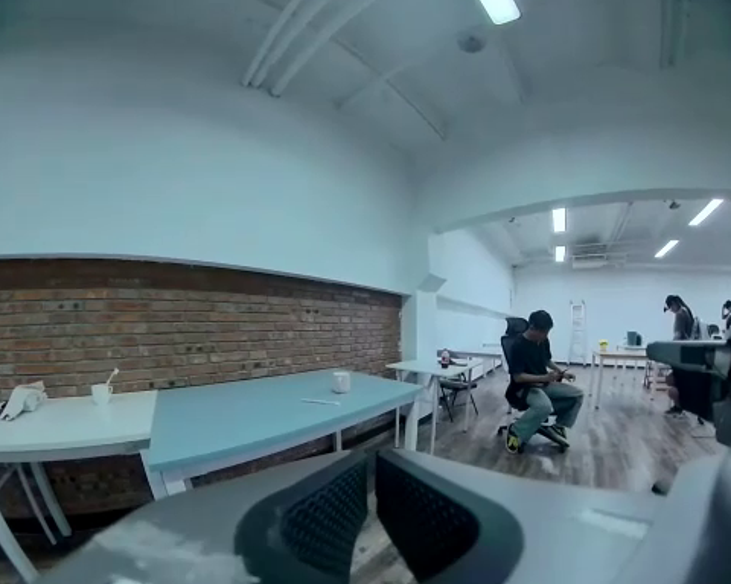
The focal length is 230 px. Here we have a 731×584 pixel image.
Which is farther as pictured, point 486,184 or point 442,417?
point 442,417

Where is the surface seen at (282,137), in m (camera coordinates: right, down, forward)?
(-0.536, -1.052, 1.389)

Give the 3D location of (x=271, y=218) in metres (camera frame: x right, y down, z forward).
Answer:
(-0.547, -0.451, 1.307)

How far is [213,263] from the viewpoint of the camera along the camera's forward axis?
3.512 ft

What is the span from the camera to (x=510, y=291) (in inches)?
212.86

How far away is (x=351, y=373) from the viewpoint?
4.699 ft

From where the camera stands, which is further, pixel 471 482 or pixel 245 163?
pixel 245 163

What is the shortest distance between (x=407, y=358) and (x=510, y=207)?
1.661m

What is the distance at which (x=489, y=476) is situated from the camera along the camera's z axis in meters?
0.063

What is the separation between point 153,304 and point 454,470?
4.539ft

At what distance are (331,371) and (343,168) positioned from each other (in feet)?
5.084

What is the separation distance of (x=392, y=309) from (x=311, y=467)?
2156 mm

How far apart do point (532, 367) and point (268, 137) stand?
2584 millimetres

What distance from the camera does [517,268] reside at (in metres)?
5.486

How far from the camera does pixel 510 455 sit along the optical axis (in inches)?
53.47

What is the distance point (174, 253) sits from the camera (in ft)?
3.020

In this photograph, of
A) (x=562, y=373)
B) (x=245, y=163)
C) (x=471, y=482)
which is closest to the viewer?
(x=471, y=482)

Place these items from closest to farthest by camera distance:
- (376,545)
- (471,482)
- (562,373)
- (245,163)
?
(471,482)
(376,545)
(245,163)
(562,373)

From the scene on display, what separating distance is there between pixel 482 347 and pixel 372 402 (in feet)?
11.961

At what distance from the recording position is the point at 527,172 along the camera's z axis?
1.665 metres

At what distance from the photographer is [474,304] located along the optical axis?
342.5cm

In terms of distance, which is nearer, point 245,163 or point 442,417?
point 245,163

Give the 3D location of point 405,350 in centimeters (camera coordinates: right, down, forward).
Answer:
(40.5, 57.6, 220.7)
